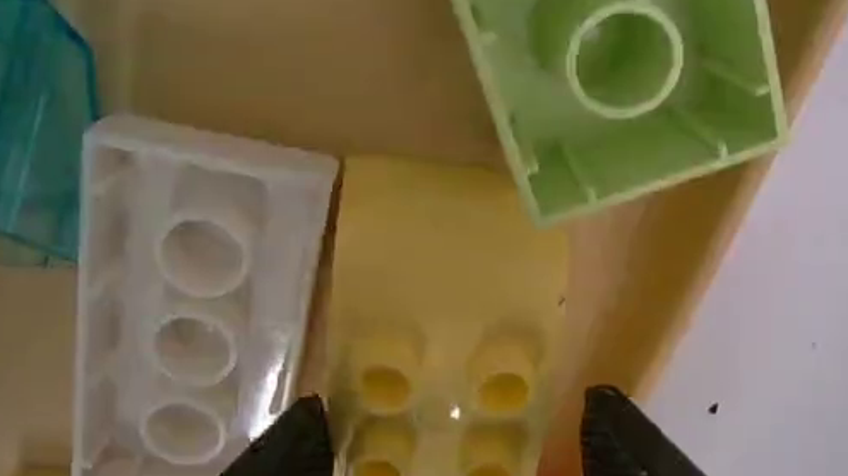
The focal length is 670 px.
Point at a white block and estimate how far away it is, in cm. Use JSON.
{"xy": [194, 315], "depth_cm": 9.8}
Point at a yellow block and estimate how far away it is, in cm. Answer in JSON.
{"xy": [442, 232], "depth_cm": 8.5}
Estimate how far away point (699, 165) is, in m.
0.08
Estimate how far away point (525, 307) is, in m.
0.09
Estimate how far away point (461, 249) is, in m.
0.09
